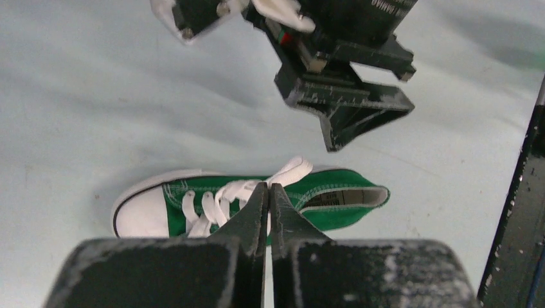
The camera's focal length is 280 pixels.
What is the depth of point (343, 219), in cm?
27.6
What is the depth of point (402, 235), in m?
0.327
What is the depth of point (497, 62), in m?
0.346
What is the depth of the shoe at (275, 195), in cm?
27.2
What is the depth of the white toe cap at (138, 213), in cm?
28.5
